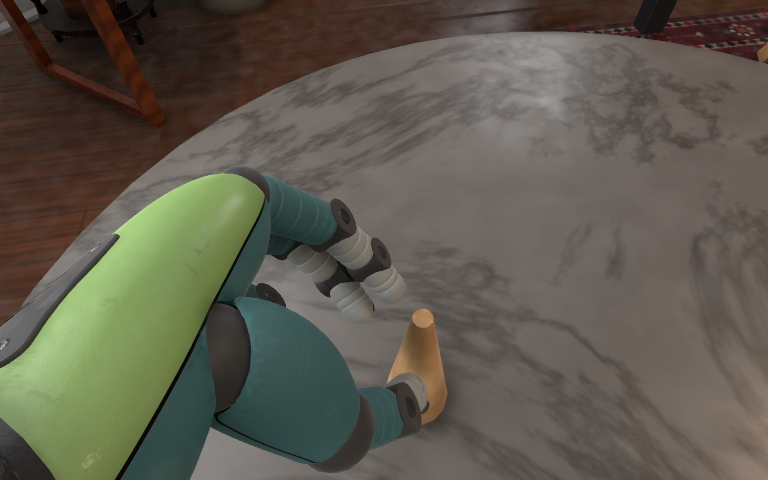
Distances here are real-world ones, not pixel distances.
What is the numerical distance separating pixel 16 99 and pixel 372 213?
4.083ft

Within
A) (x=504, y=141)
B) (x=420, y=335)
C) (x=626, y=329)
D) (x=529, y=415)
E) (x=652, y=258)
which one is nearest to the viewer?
(x=420, y=335)

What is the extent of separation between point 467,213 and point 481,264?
0.135ft

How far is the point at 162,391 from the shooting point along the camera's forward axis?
0.08 metres

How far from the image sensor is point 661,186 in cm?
32.8

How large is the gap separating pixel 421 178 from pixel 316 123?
3.98 inches

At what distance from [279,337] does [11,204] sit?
1.11 metres

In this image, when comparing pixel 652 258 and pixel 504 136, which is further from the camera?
pixel 504 136

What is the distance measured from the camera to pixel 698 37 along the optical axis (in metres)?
1.23

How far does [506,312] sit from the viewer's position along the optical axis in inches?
10.75

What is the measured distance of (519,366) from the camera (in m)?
0.25

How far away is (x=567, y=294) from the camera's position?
27.9 centimetres

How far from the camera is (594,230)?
307 mm

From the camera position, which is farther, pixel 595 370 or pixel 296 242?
pixel 595 370

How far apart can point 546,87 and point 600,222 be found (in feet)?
0.48

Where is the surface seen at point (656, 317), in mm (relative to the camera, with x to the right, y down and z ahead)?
(154, 44, 269)

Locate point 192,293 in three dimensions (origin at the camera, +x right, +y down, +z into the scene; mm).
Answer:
(-37, 10, 92)

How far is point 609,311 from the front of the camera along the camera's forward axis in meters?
0.27

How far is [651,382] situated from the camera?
0.810ft

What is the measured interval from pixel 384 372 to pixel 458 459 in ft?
0.18

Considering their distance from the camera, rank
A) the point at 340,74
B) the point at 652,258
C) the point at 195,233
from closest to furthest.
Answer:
the point at 195,233
the point at 652,258
the point at 340,74

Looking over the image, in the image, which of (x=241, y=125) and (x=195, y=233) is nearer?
(x=195, y=233)

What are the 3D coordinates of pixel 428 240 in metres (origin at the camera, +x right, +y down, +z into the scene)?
(0.029, 0.000, 0.305)
